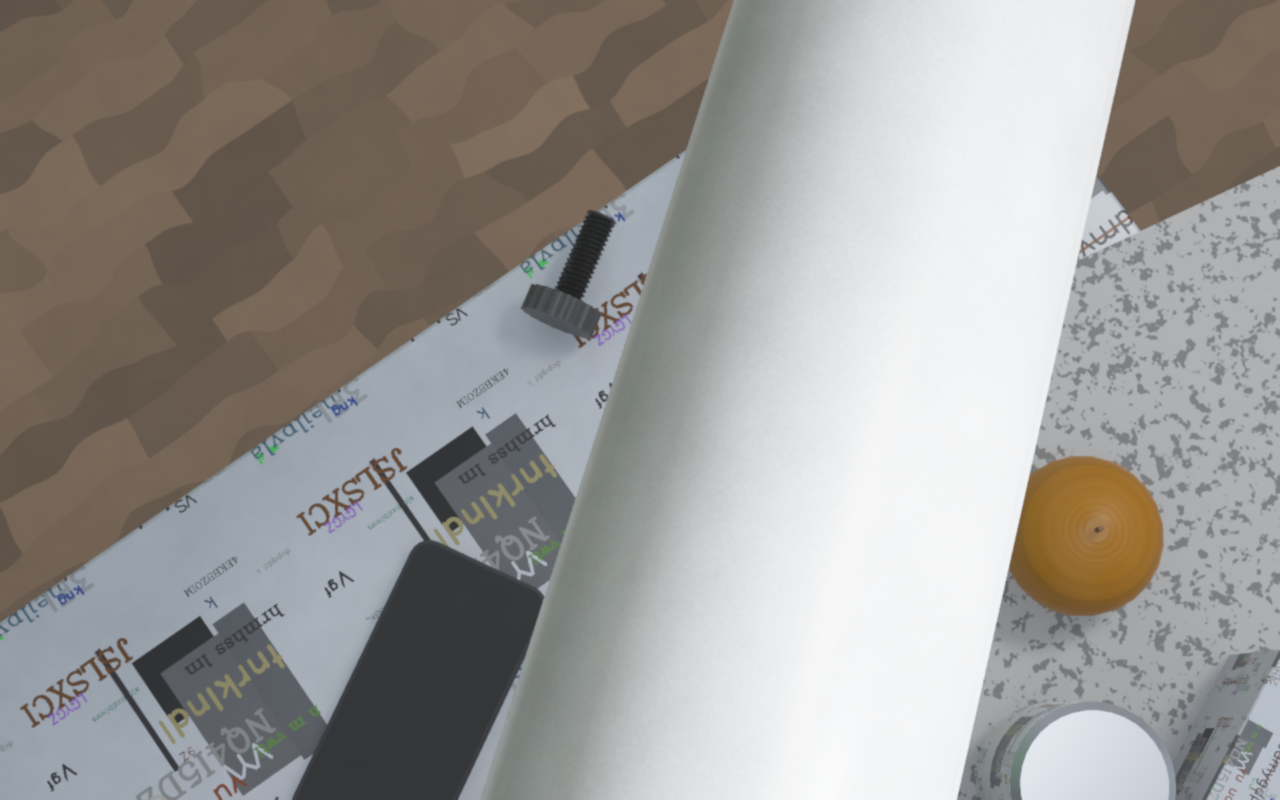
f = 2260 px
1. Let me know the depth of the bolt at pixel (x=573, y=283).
Around 1119 millimeters
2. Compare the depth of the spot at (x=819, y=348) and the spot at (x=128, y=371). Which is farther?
The spot at (x=128, y=371)
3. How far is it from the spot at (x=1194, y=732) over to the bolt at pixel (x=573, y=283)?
Around 375 millimeters
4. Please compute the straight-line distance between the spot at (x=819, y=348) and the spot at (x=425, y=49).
Around 1492 millimeters
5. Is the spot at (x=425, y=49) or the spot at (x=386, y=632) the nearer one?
The spot at (x=386, y=632)
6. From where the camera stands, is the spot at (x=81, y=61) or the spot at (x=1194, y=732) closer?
The spot at (x=1194, y=732)
